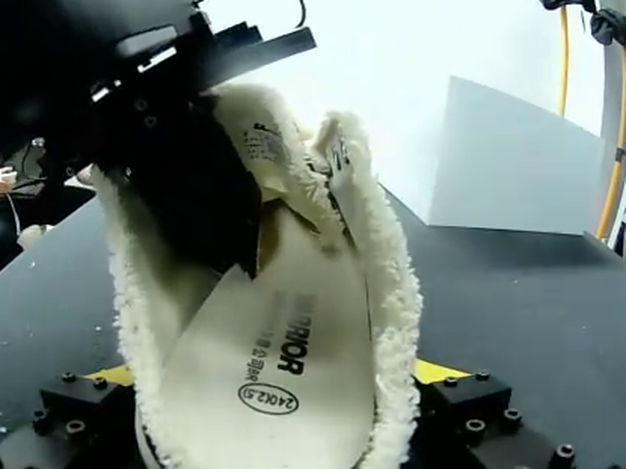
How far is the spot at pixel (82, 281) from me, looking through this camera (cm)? 16 cm
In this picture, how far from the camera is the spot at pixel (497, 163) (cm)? 27 cm
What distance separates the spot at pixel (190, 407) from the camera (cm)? 7 cm
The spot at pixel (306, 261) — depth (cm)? 14 cm
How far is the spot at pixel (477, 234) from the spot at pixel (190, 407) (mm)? 291 mm
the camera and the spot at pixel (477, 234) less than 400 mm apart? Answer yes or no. yes
